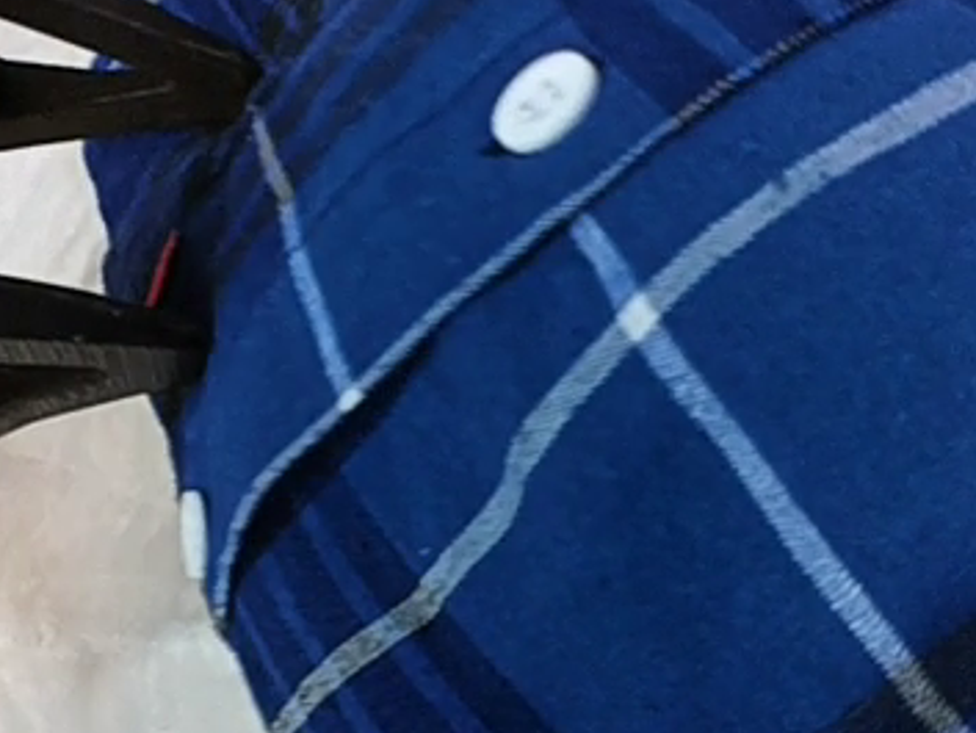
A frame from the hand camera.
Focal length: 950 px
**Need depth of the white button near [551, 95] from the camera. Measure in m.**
0.09 m

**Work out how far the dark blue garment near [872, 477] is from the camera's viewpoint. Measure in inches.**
3 in

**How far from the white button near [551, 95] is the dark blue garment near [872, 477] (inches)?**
2 in

